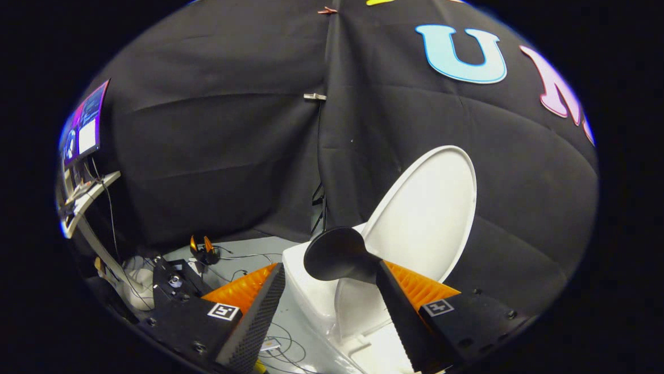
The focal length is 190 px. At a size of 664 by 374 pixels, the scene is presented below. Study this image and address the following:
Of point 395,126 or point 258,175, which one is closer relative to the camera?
point 395,126

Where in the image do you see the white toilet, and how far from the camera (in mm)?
(307, 282), 265 mm

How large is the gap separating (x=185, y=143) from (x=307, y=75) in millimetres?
658

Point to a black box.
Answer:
(176,282)

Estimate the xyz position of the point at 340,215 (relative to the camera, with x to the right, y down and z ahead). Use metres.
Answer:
(0.051, 0.187, 1.057)

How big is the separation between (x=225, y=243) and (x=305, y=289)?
106.8cm

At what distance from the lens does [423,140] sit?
1.972 ft

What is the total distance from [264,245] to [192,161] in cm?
72.0

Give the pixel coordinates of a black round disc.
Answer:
(335, 253)

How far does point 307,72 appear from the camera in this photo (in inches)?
28.40

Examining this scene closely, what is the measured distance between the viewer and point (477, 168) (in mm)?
455

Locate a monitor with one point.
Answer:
(85, 122)

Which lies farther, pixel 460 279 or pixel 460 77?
pixel 460 279

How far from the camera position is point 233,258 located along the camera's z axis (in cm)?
94.7

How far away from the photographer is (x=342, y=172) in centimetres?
99.1

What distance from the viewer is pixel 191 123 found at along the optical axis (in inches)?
22.84

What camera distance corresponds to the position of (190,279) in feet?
1.457

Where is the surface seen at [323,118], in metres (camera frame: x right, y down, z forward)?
(-0.044, -0.394, 0.880)

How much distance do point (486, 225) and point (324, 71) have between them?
1.013 metres

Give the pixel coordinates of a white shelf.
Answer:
[91,190]

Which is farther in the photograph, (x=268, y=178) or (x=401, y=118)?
(x=268, y=178)

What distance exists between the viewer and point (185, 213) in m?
0.727
